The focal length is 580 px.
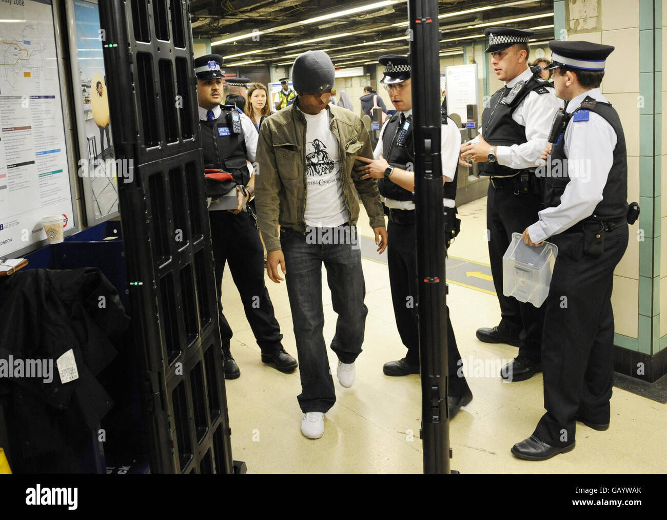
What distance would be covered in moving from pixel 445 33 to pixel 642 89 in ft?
45.6

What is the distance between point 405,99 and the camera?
297 centimetres

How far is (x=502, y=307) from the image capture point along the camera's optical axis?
3.73 m

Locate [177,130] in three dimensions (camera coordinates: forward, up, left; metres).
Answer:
(1.78, 0.39, 0.47)

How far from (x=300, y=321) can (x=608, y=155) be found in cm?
152

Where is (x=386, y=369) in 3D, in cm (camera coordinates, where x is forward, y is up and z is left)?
(343, -64, -31)

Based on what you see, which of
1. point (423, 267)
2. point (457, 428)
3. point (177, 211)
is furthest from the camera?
point (457, 428)

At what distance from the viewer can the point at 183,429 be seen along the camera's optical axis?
72.3 inches

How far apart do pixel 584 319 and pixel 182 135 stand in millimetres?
1834

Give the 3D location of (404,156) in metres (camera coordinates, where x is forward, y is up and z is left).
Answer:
(2.97, 0.52, -0.36)

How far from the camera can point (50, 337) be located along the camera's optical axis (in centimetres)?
191

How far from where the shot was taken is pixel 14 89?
7.80 feet

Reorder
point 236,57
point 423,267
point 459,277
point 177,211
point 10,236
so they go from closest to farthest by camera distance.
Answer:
point 423,267 < point 177,211 < point 10,236 < point 459,277 < point 236,57

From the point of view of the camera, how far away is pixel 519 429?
2.81 metres

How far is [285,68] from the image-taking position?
26.6m

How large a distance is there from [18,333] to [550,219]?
208cm

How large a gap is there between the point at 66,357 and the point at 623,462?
2.25m

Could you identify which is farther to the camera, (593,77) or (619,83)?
(619,83)

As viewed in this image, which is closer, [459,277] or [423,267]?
[423,267]

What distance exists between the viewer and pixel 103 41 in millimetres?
1410

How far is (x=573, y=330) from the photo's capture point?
255cm

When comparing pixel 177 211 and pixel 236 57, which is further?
pixel 236 57

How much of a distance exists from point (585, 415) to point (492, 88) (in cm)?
1885
